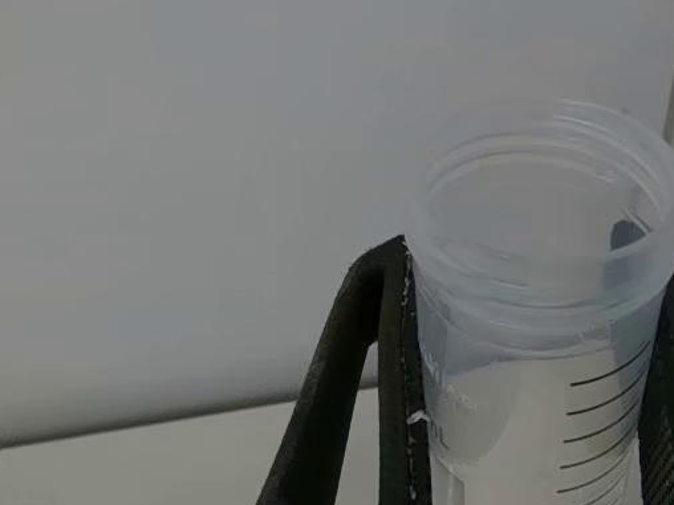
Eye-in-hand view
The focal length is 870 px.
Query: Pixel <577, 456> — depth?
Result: About 5.7 inches
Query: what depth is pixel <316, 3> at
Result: About 10.8 inches
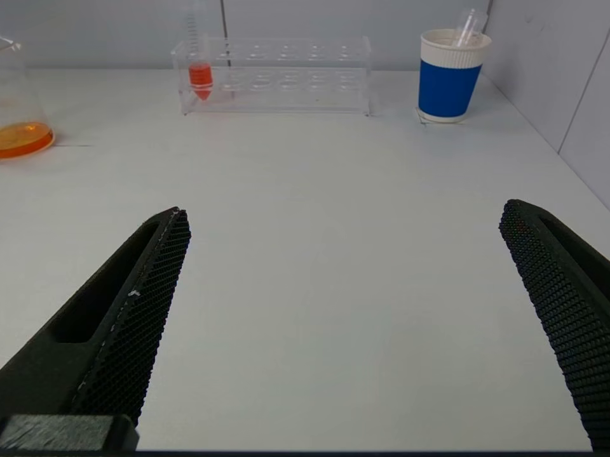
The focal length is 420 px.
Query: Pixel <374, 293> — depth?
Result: About 11.2 inches
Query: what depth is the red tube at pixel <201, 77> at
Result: About 20.1 inches
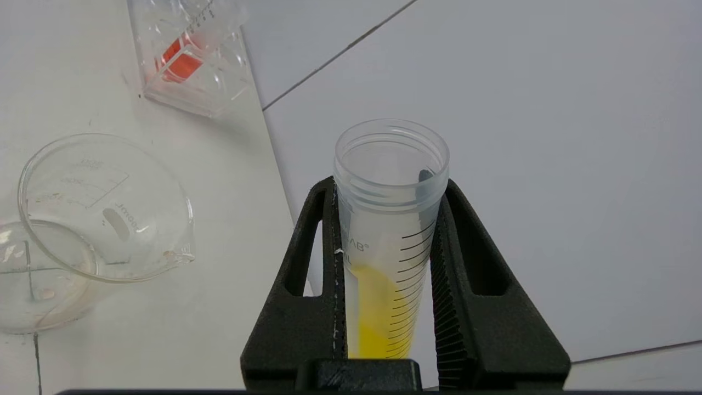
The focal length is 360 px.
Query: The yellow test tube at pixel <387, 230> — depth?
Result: About 4.2 inches
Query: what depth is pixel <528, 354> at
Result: About 2.7 inches
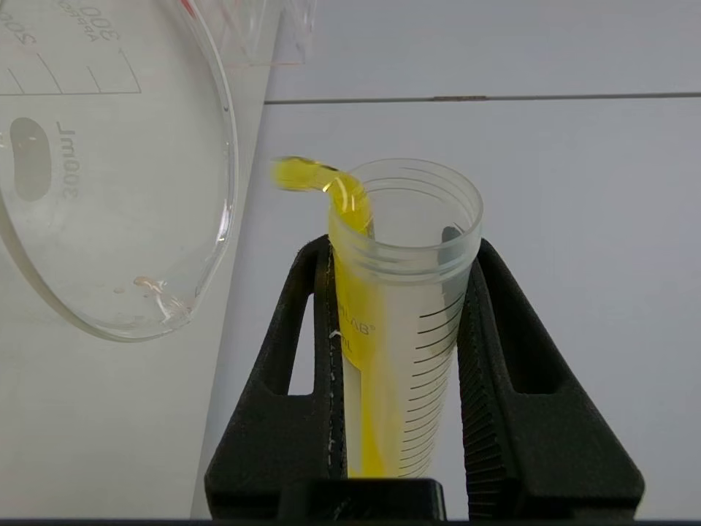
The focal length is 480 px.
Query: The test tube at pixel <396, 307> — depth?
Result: About 3.6 inches
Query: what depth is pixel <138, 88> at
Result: About 10.1 inches
